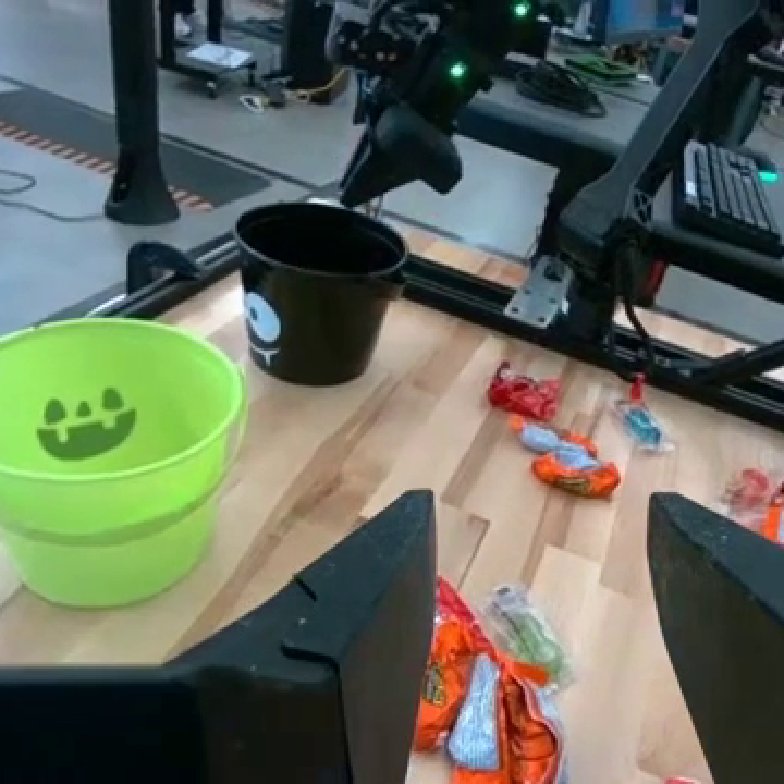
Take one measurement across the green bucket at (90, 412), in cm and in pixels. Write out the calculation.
True size: about 16.6 cm
Edges: (34, 330), (191, 565)
Size in pixels = sqrt((191 - 34)^2 + (565 - 330)^2) = 283 px
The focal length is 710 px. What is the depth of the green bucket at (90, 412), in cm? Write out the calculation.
Depth = focal length * true size / size in pixels = 710 * 16.6 / 283 = 41.6 cm
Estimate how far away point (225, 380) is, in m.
0.423
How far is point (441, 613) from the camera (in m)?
0.441
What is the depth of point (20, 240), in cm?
232.8
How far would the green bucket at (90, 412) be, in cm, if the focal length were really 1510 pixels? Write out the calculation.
Depth = focal length * true size / size in pixels = 1510 * 16.6 / 283 = 88.6 cm
